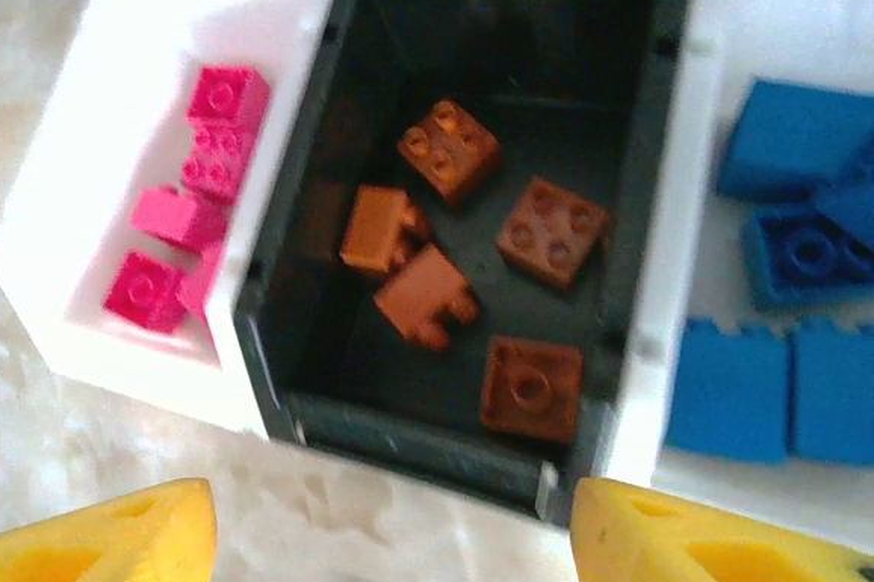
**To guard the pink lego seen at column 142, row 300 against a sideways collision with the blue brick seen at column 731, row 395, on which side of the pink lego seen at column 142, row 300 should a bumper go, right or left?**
right

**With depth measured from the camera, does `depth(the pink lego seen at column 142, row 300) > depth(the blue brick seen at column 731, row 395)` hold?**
yes

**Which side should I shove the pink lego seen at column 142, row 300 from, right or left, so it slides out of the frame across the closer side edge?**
right

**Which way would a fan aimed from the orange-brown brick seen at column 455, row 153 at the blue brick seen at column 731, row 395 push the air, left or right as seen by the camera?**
right

